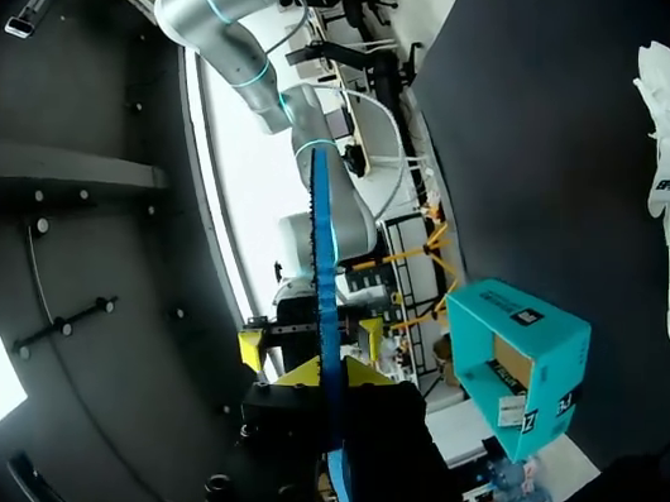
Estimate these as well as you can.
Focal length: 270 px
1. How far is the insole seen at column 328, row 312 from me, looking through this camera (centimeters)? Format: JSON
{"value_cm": 9.0}
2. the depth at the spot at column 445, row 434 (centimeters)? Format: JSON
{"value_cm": 233.8}
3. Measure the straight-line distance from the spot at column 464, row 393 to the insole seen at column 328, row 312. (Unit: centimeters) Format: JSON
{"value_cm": 368.6}
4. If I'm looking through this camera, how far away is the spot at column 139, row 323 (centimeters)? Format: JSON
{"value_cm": 208.6}
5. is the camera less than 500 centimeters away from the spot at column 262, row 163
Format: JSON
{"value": true}
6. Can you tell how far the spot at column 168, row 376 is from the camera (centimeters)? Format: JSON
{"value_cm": 223.5}
